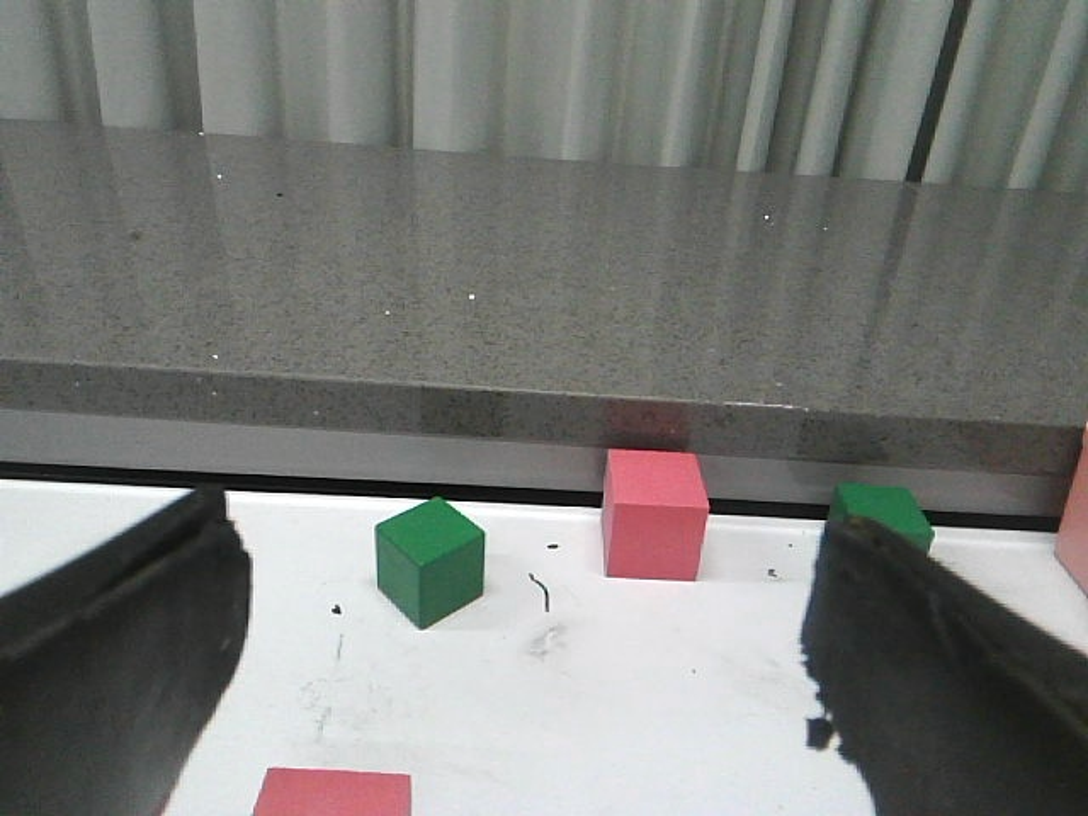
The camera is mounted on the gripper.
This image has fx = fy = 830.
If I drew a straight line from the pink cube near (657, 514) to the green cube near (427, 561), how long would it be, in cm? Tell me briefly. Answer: The distance from the pink cube near (657, 514) to the green cube near (427, 561) is 14.6 centimeters.
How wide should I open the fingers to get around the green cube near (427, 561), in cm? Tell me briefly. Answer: The span of the green cube near (427, 561) from edge to edge is 7.6 centimeters.
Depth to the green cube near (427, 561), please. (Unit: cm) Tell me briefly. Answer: The green cube near (427, 561) appears at a camera distance of 47.9 centimeters.
